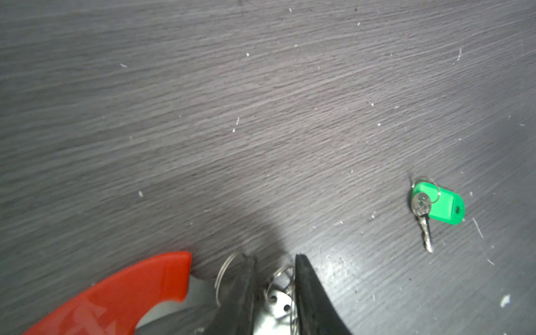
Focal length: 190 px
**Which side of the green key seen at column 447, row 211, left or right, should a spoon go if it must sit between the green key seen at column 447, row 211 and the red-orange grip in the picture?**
Left

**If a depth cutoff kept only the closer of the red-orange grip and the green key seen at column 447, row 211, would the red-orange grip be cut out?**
No

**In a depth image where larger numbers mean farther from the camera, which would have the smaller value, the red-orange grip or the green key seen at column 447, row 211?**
The red-orange grip

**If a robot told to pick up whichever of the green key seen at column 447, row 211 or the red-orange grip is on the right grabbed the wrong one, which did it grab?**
The red-orange grip

